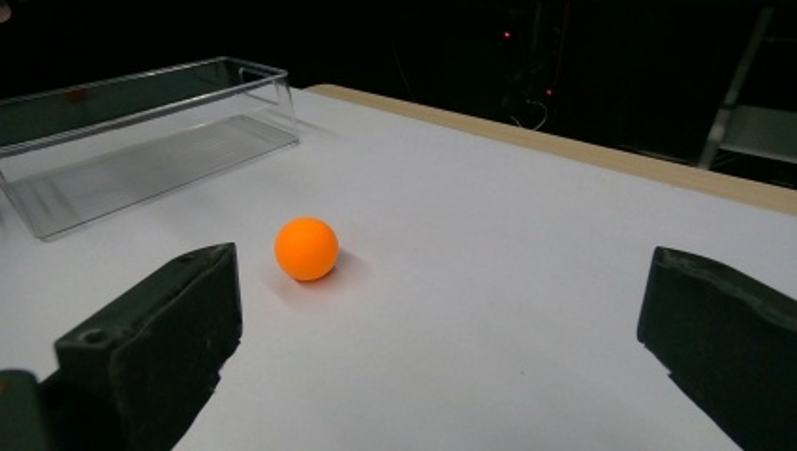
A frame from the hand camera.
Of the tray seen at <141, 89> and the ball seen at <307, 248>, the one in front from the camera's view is the ball.
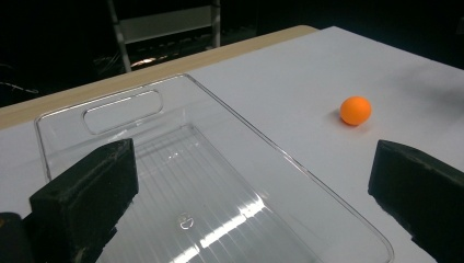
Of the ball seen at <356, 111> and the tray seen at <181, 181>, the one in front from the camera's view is the tray.
